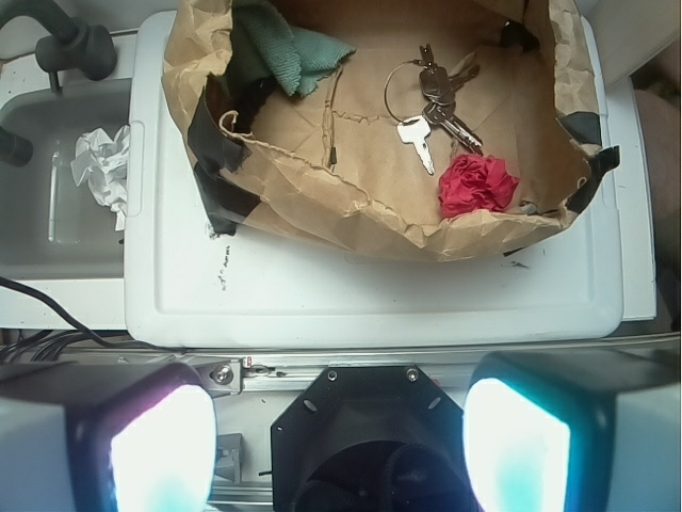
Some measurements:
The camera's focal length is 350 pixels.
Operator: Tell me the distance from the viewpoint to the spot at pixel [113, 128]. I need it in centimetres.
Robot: That's 31 cm.
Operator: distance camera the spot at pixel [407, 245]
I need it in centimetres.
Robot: The spot at pixel [407, 245] sits about 16 cm away.
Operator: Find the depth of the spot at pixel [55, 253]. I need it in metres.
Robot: It's about 0.30 m away.
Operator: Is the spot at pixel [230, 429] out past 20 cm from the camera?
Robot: yes
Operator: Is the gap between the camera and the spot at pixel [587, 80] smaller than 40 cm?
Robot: yes
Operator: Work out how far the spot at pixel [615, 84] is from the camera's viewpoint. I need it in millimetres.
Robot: 272 mm from the camera.
